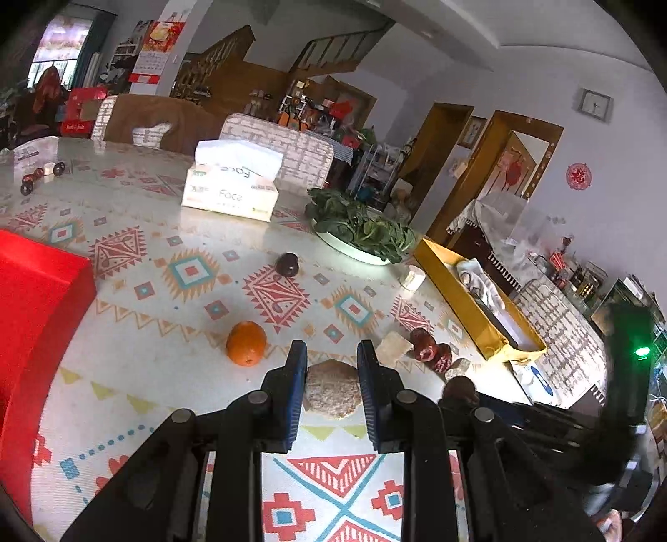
What's the distance to the orange @ <246, 342> from the camera position? (Unit: centimetres)
=> Close to 15.8 centimeters.
What's the grasp width for the orange @ <246, 342>? (Unit: centimetres)
=> 2.8 centimeters, roughly.
